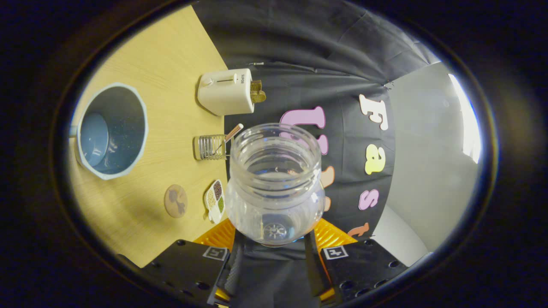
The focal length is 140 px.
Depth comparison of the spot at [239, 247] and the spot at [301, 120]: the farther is the spot at [301, 120].
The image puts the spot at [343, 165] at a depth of 861 millimetres.
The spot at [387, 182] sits 950 millimetres from the camera.
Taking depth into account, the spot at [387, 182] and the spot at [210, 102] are 1388 millimetres apart.
